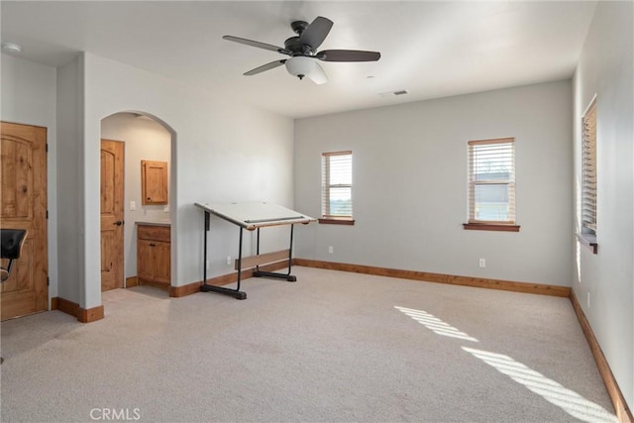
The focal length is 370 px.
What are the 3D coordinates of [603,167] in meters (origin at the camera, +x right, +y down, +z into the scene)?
(2.04, -0.31, 2.60)

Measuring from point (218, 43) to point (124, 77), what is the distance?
1.30m

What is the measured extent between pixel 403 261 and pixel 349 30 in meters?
3.63

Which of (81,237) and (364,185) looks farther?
(364,185)

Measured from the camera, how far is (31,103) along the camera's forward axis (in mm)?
3883

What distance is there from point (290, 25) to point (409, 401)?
116 inches

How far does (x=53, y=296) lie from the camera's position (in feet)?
13.4

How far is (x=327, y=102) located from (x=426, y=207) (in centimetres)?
219

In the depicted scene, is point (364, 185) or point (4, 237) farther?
point (364, 185)

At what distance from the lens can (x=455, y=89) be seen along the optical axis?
4.94m

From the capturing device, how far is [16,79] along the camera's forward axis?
3.75 metres

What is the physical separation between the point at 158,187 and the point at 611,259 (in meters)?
5.46

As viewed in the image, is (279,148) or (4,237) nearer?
(4,237)

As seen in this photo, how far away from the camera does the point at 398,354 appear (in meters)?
2.94

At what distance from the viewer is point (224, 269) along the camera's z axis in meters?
5.33

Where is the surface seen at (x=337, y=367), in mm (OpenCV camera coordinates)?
(150, 1152, 2715)

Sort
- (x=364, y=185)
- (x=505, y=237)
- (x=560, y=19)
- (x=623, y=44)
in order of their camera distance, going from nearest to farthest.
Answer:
1. (x=623, y=44)
2. (x=560, y=19)
3. (x=505, y=237)
4. (x=364, y=185)

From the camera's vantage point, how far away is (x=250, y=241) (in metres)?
5.85

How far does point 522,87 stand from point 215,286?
15.7ft

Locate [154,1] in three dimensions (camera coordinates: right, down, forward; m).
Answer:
(-1.21, -1.56, 2.72)

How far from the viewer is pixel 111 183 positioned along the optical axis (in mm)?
5027

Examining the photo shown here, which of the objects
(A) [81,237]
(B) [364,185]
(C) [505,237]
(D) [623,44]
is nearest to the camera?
(D) [623,44]

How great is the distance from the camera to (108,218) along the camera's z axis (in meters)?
5.00
